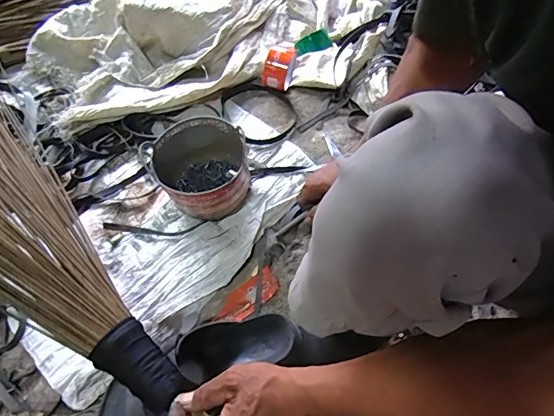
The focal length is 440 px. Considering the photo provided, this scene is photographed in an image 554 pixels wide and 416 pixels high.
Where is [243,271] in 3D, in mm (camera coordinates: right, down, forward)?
(-54, 102, 704)

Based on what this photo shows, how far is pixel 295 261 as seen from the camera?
2.364ft

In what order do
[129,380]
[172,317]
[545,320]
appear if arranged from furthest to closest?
[172,317] → [129,380] → [545,320]

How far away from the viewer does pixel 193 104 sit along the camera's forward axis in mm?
873

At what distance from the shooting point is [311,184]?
61.9 cm

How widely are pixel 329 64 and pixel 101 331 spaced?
0.675 meters

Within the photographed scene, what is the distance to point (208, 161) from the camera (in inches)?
30.98

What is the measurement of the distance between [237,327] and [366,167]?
0.411 m

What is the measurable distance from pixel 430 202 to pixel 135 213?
63.8 cm

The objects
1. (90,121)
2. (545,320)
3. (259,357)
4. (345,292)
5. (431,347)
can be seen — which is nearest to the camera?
(345,292)

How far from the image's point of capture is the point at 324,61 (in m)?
0.910

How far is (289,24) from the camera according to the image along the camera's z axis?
3.421ft

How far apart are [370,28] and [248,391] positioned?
0.692 meters

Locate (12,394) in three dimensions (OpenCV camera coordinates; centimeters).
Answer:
(-37.2, 26.2, 61.7)

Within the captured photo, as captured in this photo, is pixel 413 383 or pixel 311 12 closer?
pixel 413 383

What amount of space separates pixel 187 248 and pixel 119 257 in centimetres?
11.4

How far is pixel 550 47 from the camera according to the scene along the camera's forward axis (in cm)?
25.1

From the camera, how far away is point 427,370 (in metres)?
0.324

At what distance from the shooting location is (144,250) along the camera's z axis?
0.721 m

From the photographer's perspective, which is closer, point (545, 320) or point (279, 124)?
point (545, 320)

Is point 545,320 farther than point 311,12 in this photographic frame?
No

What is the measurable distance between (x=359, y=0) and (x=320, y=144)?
12.62 inches

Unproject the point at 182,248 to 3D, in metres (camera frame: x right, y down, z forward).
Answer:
(-0.154, 0.067, 0.716)
